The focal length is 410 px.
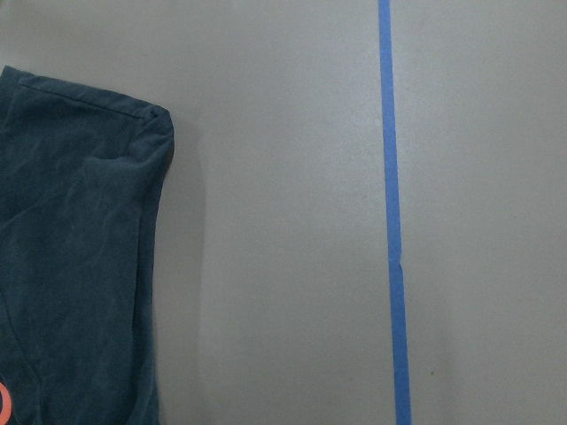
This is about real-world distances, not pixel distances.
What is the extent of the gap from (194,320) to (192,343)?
1.6 centimetres

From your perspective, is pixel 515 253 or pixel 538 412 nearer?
pixel 538 412

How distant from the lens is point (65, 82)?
0.362m

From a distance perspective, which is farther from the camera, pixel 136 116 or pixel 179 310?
pixel 136 116

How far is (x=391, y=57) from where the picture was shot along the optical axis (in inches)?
13.85

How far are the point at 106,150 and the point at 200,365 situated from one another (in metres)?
0.193

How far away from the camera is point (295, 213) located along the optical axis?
31.7cm

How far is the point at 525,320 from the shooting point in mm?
282

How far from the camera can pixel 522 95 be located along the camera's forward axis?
0.332m

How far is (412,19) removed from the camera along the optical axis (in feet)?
1.187

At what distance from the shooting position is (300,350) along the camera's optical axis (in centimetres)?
28.7

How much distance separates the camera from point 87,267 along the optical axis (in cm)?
31.0

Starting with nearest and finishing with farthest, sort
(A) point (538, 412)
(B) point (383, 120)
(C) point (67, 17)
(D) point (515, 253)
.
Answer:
(A) point (538, 412)
(D) point (515, 253)
(B) point (383, 120)
(C) point (67, 17)

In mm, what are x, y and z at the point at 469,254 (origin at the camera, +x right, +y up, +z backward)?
(134, -32, -298)

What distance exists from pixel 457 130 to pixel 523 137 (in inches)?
1.97

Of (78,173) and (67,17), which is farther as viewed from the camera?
(67,17)

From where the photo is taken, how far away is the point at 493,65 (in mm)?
342

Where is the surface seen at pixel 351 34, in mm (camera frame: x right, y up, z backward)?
(59, 157, -362)

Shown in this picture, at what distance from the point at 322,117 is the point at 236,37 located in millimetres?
113

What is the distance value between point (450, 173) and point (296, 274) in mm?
142

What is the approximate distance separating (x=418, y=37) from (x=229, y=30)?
0.168 metres

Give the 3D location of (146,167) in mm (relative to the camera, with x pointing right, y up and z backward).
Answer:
(-107, 34, -318)

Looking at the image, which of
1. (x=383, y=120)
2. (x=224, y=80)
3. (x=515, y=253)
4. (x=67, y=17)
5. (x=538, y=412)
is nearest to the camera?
(x=538, y=412)
